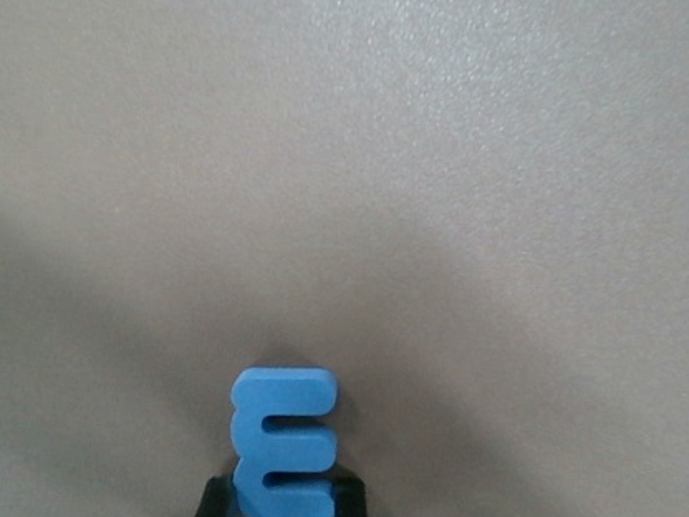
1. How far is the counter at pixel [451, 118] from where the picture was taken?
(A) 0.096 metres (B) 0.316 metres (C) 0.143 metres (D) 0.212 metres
C
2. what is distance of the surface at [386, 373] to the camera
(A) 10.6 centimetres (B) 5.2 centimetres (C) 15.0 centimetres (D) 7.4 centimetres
C
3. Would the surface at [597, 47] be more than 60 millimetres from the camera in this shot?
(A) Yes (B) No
A
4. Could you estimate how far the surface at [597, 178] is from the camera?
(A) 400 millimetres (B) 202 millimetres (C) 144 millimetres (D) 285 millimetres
C
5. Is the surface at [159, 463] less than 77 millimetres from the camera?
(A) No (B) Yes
A
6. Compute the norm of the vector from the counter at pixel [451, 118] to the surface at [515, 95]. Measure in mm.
15 millimetres
